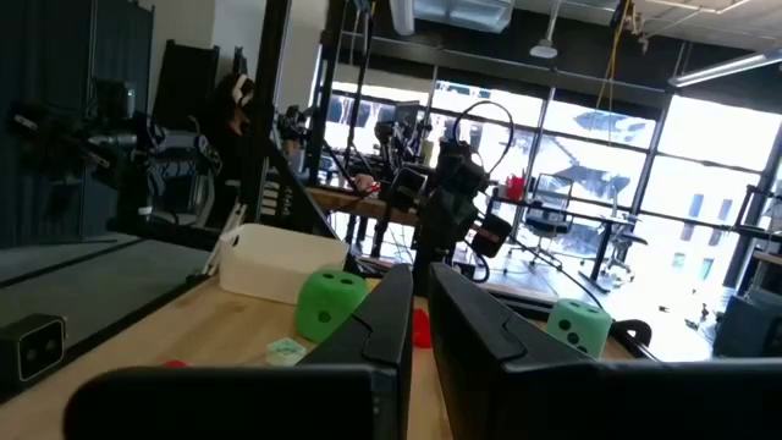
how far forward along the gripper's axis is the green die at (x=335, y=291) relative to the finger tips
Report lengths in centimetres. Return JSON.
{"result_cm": 35.0}
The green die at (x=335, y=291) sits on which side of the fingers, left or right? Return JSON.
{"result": "left"}
